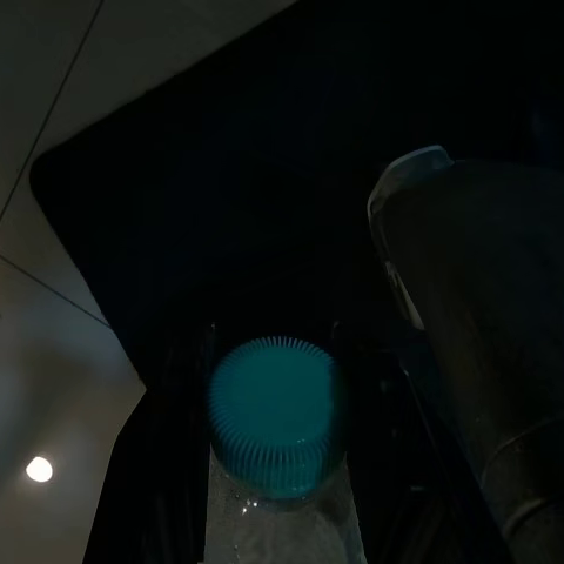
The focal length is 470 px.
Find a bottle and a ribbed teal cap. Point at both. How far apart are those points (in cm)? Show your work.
Bottle: pixel (280, 492), depth ≈ 8.3 cm
Ribbed teal cap: pixel (275, 390), depth ≈ 8.9 cm
Gap in the image plane ≈ 1.7 cm
Depth gap = 8.9 - 8.3 = 0.6 cm
Straight-line distance = √(gap in the image plane² + depth gap²) = √(1.7² + 0.6²) = 1.8 cm
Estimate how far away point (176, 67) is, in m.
0.562
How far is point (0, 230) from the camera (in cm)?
63.6
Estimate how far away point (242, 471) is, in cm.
8.3
